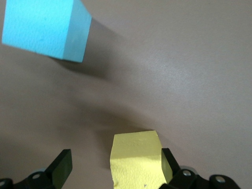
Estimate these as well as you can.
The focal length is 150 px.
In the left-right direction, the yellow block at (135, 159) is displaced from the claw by 0.8 inches to the right.
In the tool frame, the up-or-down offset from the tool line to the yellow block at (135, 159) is 0.2 inches down.
